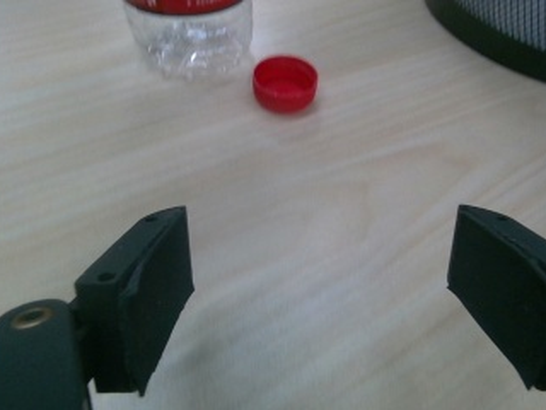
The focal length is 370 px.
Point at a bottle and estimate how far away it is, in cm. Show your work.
Location: (193, 33)
Edges: (135, 39), (251, 39)
Span in the image = 251 - 135 = 116 px
Real span ≈ 6.0 cm
Distance from the camera = focal length * real span / span in the image = 370 * 6.0 / 116 = 19.1 cm
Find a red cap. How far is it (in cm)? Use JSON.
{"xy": [285, 76], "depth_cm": 19.5}
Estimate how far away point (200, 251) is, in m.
0.140
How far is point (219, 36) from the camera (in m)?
0.181
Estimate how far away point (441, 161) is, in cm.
17.4
